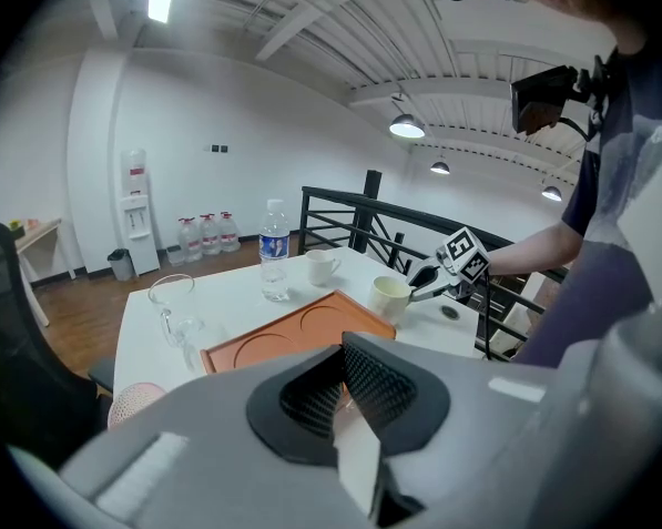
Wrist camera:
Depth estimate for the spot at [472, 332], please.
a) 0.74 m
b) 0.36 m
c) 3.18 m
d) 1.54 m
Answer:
b) 0.36 m
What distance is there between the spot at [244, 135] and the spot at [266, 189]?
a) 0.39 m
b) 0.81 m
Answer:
b) 0.81 m
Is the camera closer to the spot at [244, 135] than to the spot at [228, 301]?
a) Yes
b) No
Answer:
b) No
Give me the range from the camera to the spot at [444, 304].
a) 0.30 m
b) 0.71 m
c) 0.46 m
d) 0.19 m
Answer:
c) 0.46 m
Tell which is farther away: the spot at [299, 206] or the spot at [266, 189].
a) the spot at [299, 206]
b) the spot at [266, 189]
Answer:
a) the spot at [299, 206]
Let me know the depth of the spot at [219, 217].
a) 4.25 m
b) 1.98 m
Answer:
b) 1.98 m
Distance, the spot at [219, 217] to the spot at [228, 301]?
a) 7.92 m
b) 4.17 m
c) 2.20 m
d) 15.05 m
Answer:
c) 2.20 m
